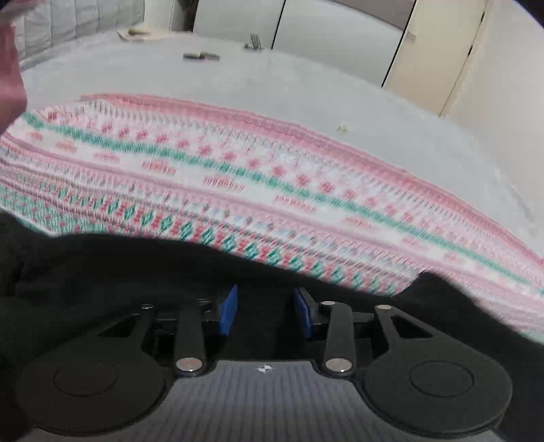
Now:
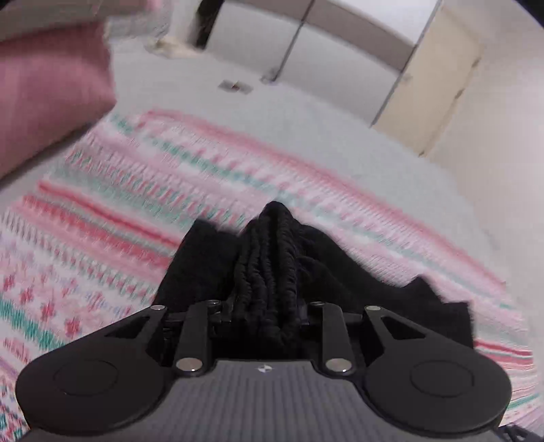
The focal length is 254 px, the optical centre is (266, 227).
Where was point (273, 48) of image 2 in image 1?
[263, 19]
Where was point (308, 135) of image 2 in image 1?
[282, 92]
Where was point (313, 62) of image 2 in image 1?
[307, 28]
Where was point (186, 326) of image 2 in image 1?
on the gripper
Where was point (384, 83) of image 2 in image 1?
[388, 44]
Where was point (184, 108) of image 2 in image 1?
[120, 87]
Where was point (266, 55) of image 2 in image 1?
[257, 28]
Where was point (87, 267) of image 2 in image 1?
out of view
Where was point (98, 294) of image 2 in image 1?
out of view
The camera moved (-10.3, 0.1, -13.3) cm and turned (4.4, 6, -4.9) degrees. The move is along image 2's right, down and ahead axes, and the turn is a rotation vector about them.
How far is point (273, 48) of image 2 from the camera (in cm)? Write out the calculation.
In image 1: (263, 19)
Lens distortion: too large to triangulate
Depth by eye ≈ 157.0 cm
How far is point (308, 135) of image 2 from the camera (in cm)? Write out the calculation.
In image 1: (282, 92)
Lens distortion: too large to triangulate
Depth by eye ≈ 61.2 cm
